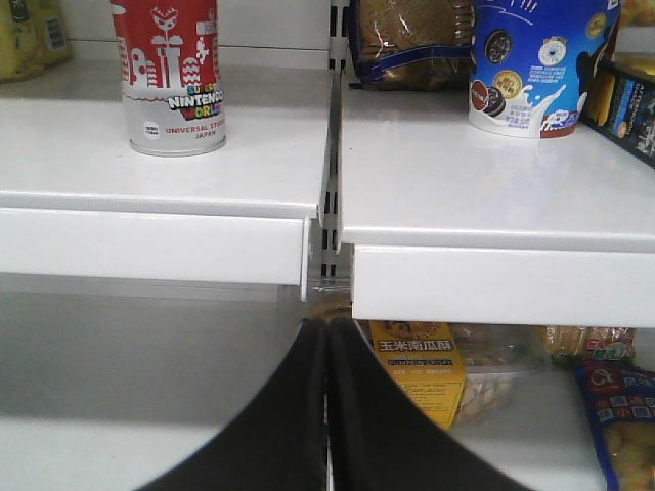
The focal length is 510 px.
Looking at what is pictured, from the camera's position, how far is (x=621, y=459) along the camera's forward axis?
0.421 metres

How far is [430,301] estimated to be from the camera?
192 millimetres

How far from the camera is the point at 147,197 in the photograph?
0.218 meters

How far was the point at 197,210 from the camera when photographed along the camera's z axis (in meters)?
0.216

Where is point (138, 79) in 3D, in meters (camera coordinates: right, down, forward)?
(-0.093, -0.074, 0.249)

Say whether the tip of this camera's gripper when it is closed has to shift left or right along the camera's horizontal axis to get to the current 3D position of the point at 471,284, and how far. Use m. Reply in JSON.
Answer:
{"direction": "right", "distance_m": 0.054}

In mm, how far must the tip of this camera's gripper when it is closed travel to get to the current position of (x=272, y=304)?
538

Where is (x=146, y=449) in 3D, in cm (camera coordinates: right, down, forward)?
(-16.1, 19.6, 45.4)

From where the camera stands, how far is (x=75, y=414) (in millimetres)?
487

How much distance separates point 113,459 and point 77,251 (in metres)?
0.309

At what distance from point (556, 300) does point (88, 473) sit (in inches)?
16.35

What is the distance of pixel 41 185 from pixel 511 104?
0.254 m

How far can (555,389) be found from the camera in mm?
530

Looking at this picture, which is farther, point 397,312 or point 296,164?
point 296,164

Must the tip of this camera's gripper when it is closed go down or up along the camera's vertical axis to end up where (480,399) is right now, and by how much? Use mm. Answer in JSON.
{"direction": "down", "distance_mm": 120}

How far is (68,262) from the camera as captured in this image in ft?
0.710

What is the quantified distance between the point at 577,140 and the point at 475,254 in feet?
0.535

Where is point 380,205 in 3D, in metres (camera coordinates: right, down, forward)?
(0.022, -0.011, 0.216)

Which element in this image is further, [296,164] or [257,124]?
[257,124]

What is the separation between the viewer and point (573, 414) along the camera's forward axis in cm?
49.9

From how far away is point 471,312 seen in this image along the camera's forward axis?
193mm

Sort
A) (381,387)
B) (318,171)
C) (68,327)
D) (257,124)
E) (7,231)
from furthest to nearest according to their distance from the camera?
(68,327)
(257,124)
(318,171)
(7,231)
(381,387)

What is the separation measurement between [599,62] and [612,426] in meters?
0.320

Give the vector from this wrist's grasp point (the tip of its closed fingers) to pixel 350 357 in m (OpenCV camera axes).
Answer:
(0.004, -0.006, -0.025)

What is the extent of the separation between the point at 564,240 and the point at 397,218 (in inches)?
2.47

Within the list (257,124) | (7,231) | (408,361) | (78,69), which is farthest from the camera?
(78,69)

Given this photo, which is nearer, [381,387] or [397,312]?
[381,387]
